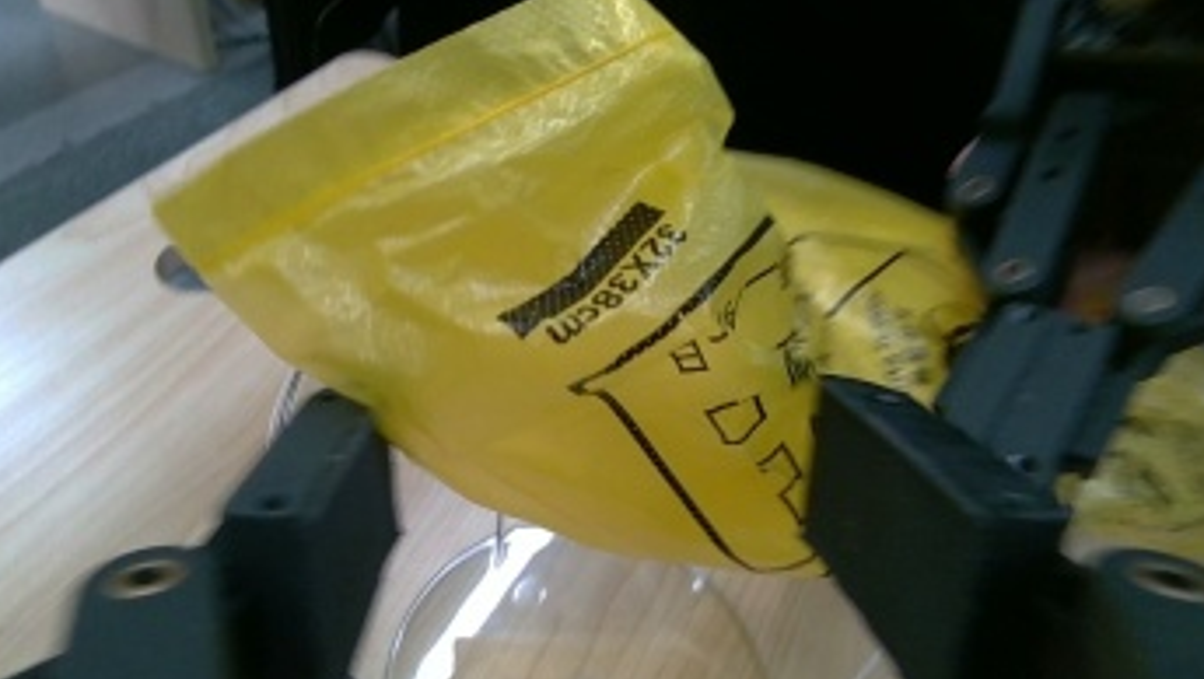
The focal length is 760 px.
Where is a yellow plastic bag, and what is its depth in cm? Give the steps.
Pixel: (491, 239)
Edges: (428, 464), (715, 80)
Apparent span = sqrt((715 - 428)^2 + (464 - 80)^2) = 479 px
Real span ≈ 6.1 cm
Depth = focal length * real span / apparent span = 760 * 6.1 / 479 = 9.7 cm
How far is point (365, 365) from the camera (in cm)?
9.2
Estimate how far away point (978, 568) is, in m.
0.07
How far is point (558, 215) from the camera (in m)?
0.09
